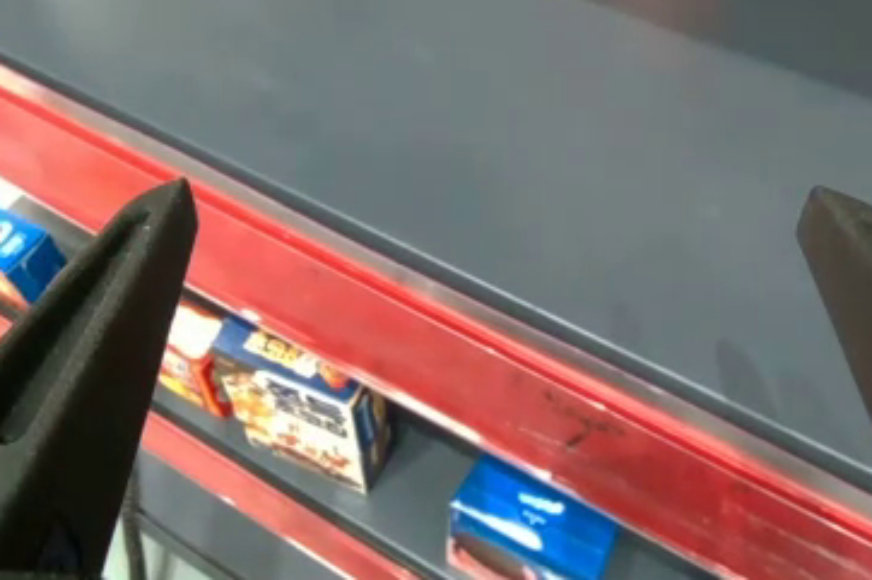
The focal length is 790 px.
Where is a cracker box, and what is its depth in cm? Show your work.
Pixel: (309, 412)
Opposite edges: (215, 365), (383, 449)
Size in pixels = sqrt((383 - 215)**2 + (449 - 365)**2) = 188 px
Physical size ~ 13.3 cm
Distance from the camera = focal length * physical size / size in pixels = 790 * 13.3 / 188 = 55.9 cm
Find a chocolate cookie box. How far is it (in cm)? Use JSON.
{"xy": [533, 542], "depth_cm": 45.6}
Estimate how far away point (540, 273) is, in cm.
26.0
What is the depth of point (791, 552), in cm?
23.6
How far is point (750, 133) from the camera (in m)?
0.30
